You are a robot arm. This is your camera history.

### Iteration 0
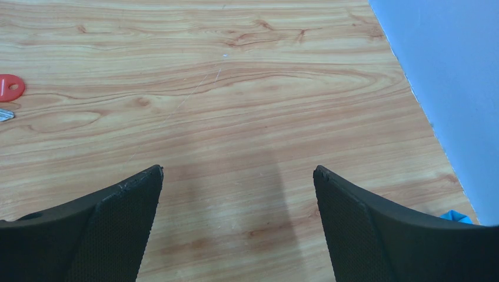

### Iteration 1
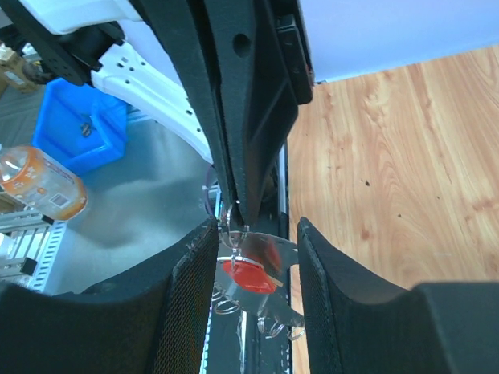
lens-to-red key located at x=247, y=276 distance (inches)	7
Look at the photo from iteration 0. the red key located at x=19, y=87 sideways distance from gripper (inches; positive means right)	-6
